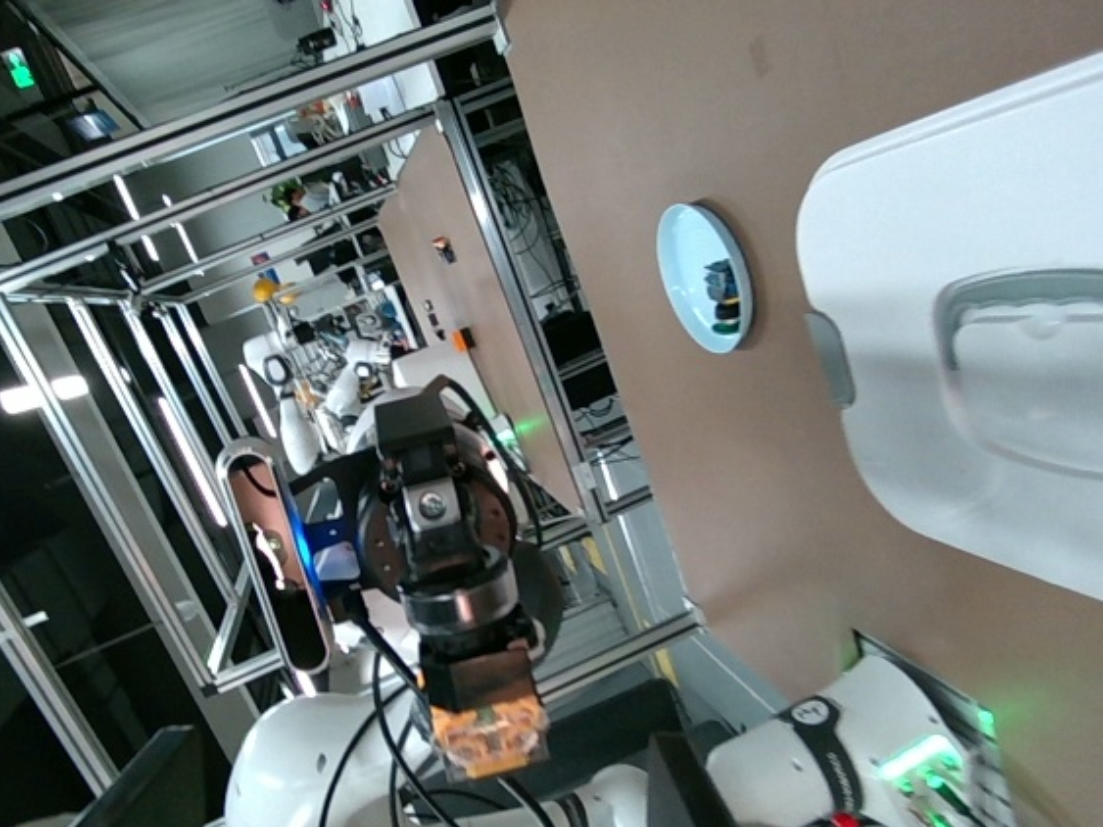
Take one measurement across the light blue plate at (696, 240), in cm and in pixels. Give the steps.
Actual size ~ 17.9 cm
Edges: (684, 204), (726, 351)
Size in the image = sqrt((726 - 684)**2 + (351 - 204)**2) = 153 px
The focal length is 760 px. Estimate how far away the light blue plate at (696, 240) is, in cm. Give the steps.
Depth = focal length * actual size / size in the image = 760 * 17.9 / 153 = 88.9 cm
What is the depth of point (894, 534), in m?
0.77
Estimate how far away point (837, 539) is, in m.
0.88
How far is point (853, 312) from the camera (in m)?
0.44
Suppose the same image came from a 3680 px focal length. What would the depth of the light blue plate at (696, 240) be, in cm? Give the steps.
Depth = focal length * actual size / size in the image = 3680 * 17.9 / 153 = 430.5 cm
